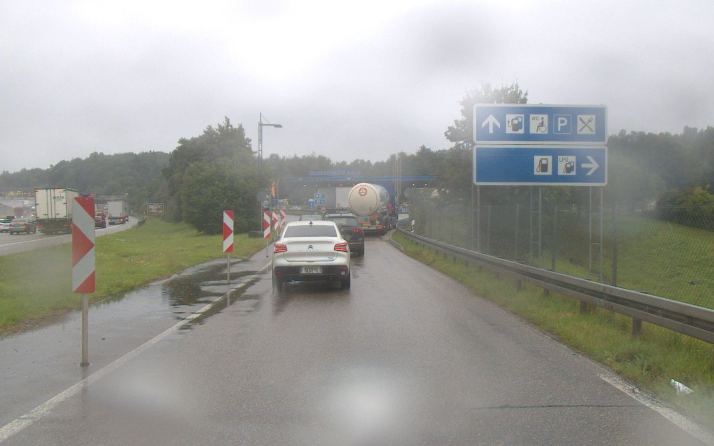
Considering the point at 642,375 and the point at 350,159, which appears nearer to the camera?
the point at 642,375

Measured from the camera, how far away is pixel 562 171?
23561 mm

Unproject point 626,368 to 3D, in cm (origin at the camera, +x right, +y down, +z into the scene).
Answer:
(287, 148, 751)

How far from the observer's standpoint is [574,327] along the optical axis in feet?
32.7

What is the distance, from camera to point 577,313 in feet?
36.5

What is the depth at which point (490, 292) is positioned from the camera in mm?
14987

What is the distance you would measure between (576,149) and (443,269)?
635cm

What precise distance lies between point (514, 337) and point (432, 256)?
16969 mm

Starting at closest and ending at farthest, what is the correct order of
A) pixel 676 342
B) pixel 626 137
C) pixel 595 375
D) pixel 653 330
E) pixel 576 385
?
pixel 576 385 → pixel 595 375 → pixel 676 342 → pixel 653 330 → pixel 626 137

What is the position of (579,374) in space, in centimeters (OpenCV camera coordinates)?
(224, 146, 712)

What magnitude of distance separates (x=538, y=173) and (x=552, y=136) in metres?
1.24

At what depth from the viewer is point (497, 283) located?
15780mm

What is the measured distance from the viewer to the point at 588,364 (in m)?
7.63

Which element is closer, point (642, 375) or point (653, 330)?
point (642, 375)

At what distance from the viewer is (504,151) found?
2352 centimetres

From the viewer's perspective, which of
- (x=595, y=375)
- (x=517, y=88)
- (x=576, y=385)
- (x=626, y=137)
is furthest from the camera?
(x=517, y=88)

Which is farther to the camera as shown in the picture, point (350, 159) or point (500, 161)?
point (350, 159)

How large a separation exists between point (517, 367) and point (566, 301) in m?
5.11

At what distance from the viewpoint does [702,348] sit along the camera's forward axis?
8083 mm

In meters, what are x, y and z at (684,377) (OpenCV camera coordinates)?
(3.24, 1.45, 6.98)

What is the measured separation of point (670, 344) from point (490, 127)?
51.3ft

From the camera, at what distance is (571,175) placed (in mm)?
23550

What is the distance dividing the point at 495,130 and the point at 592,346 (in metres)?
15.3
